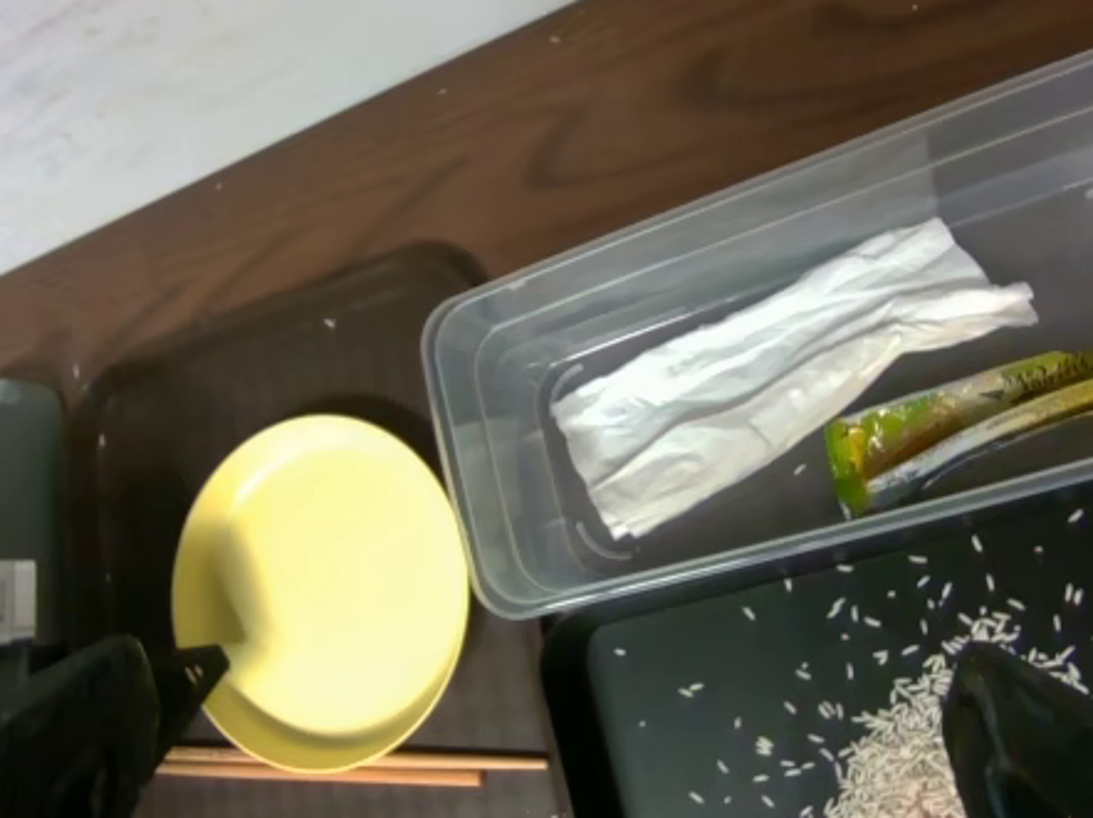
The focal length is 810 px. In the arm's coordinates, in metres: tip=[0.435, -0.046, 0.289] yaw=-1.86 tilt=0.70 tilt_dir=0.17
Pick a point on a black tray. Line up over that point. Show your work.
Black tray: pixel (649, 737)
Where the gripper would land: (764, 608)
Gap right in the picture ≈ -0.054 m
Gap up in the picture ≈ -0.060 m
Picture right, in the arm's axes = (cos(yaw), sin(yaw)) = (cos(-1.86), sin(-1.86)) = (-0.285, -0.958)
Picture up, in the arm's axes = (-sin(yaw), cos(yaw)) = (0.958, -0.285)
Move = gap right * picture right + gap up * picture up = -0.054 * (-0.285, -0.958) + (-0.060) * (0.958, -0.285) = (-0.042, 0.069) m
Goal = tip + move = (0.435, -0.046) + (-0.042, 0.069) = (0.393, 0.023) m
Length of the move = sqrt((-0.042)^2 + 0.069^2) = 0.081 m
Lined up before moving (within 0.02 m)? 0.081 >= 0.02, so no
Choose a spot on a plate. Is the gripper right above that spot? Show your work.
Plate: pixel (317, 569)
Where the gripper would land: (764, 608)
Gap right in the picture ≈ -0.239 m
Gap up in the picture ≈ 0.015 m
Picture right, in the arm's axes = (cos(yaw), sin(yaw)) = (cos(-1.86), sin(-1.86)) = (-0.285, -0.958)
Picture up, in the arm's axes = (-sin(yaw), cos(yaw)) = (0.958, -0.285)
Move = gap right * picture right + gap up * picture up = -0.239 * (-0.285, -0.958) + 0.015 * (0.958, -0.285) = (0.082, 0.225) m
Goal = tip + move = (0.435, -0.046) + (0.082, 0.225) = (0.517, 0.179) m
Length of the move = sqrt(0.082^2 + 0.225^2) = 0.239 m
Lined up (within 0.02 m)? 0.239 >= 0.02, so no
